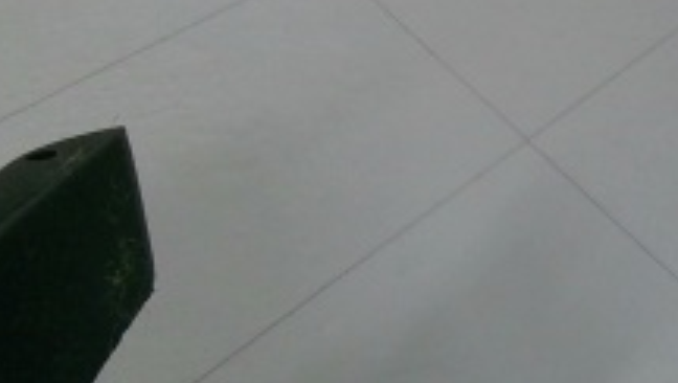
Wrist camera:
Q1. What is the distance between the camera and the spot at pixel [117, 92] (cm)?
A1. Approximately 20.2 cm.

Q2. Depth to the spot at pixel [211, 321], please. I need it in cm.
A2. That's 16.5 cm.

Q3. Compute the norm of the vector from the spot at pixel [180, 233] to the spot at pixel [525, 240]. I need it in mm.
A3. Around 88 mm.

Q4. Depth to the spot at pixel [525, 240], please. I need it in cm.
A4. Estimated at 17.3 cm.

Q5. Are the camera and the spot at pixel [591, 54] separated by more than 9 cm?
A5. Yes

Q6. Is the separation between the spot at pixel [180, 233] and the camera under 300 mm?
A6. Yes

